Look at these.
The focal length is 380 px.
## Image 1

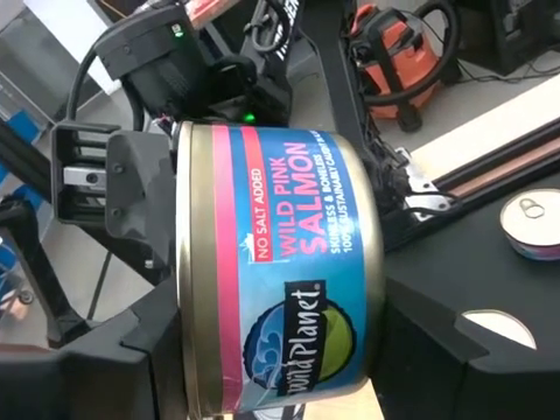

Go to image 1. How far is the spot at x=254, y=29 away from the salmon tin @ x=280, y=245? The vector from the spot at x=254, y=29 to the salmon tin @ x=280, y=245 has a length of 34.0 centimetres.
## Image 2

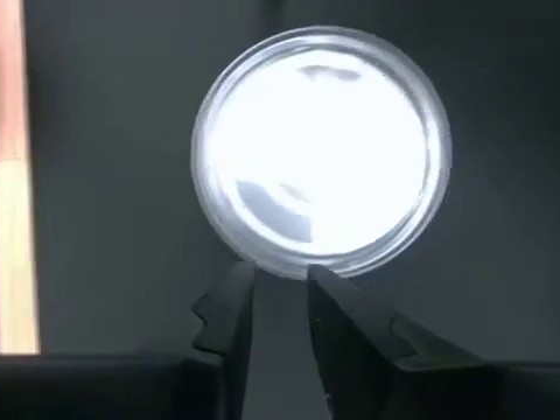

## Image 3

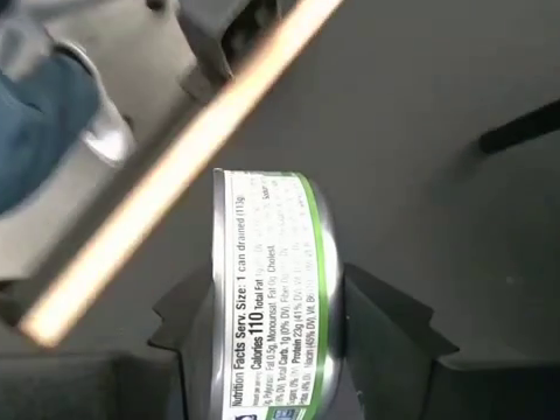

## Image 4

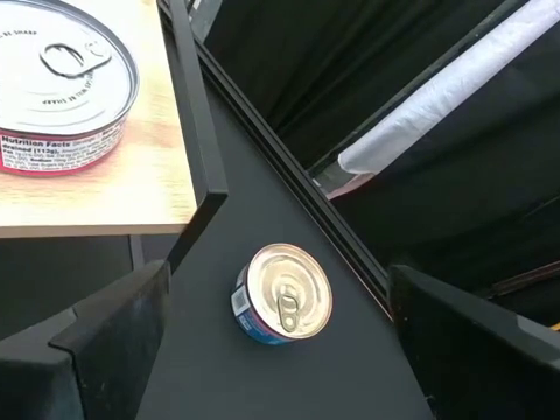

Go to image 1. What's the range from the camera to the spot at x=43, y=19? The distance from the camera to the spot at x=43, y=19 is 408.5 centimetres.
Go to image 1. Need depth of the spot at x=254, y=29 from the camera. The distance between the camera and the spot at x=254, y=29 comes out to 36.5 centimetres.
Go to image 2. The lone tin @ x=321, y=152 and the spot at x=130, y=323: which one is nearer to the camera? The nearer to the camera, of the lone tin @ x=321, y=152 and the spot at x=130, y=323, is the lone tin @ x=321, y=152.
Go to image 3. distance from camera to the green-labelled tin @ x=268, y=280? The camera is separated from the green-labelled tin @ x=268, y=280 by 8.7 centimetres.
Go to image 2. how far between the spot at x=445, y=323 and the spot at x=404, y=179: The spot at x=445, y=323 and the spot at x=404, y=179 sit about 7.1 centimetres from each other.
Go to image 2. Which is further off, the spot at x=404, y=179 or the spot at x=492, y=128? Out of the spot at x=404, y=179 and the spot at x=492, y=128, the one further from the camera is the spot at x=492, y=128.
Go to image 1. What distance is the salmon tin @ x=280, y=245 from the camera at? The salmon tin @ x=280, y=245 sits 7.9 centimetres from the camera.
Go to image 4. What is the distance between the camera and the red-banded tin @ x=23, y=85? Seen from the camera, the red-banded tin @ x=23, y=85 lies at a depth of 14.7 centimetres.
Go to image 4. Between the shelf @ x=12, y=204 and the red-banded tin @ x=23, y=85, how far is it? The red-banded tin @ x=23, y=85 and the shelf @ x=12, y=204 are 5.0 centimetres apart.
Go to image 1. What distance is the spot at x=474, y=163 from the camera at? As far as I can tell, the spot at x=474, y=163 is 62.6 centimetres from the camera.
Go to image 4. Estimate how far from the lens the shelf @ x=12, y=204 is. The distance from the camera to the shelf @ x=12, y=204 is 15.0 centimetres.
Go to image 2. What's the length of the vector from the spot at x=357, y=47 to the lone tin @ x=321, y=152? The spot at x=357, y=47 and the lone tin @ x=321, y=152 sit about 3.8 centimetres from each other.
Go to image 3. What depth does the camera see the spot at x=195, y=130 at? Seen from the camera, the spot at x=195, y=130 lies at a depth of 21.6 centimetres.
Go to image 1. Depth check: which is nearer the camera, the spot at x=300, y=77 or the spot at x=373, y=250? Of the spot at x=300, y=77 and the spot at x=373, y=250, the lower depth value goes to the spot at x=373, y=250.
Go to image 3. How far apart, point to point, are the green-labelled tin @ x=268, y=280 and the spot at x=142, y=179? distance from the green-labelled tin @ x=268, y=280 to the spot at x=142, y=179 is roughly 15.1 centimetres
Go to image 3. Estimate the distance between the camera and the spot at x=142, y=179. Looking through the camera, the spot at x=142, y=179 is about 21.2 centimetres away.
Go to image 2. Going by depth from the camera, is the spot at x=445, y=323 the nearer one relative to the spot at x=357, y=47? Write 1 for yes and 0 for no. 0
